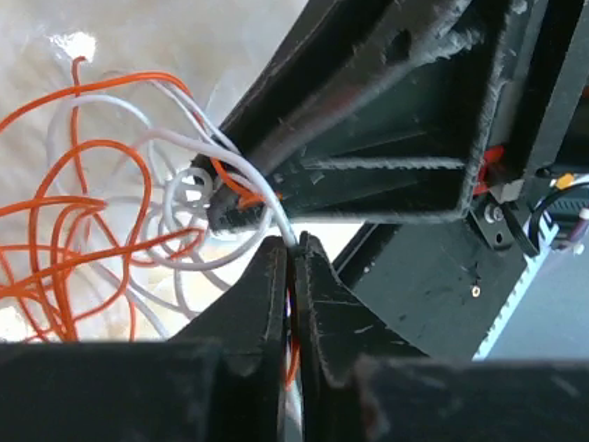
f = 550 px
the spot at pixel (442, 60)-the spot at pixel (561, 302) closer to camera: The spot at pixel (442, 60).
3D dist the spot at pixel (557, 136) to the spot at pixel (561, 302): 13.0 inches.
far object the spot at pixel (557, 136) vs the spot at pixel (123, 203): The spot at pixel (123, 203).
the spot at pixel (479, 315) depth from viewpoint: 14.7 inches.
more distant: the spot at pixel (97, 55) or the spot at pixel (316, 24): The spot at pixel (97, 55).
